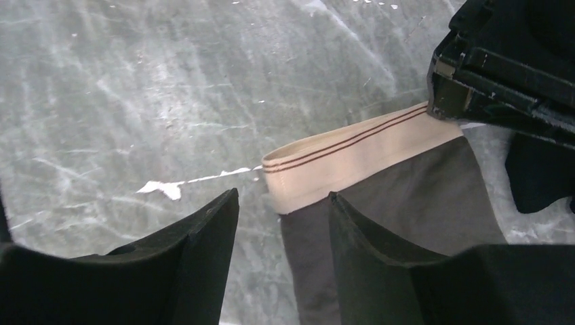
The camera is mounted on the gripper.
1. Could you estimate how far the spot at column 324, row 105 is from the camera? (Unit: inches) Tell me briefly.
8.8 inches.
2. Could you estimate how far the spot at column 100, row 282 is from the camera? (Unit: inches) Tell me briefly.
1.8 inches.
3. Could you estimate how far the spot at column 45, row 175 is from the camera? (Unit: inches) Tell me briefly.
8.8 inches.
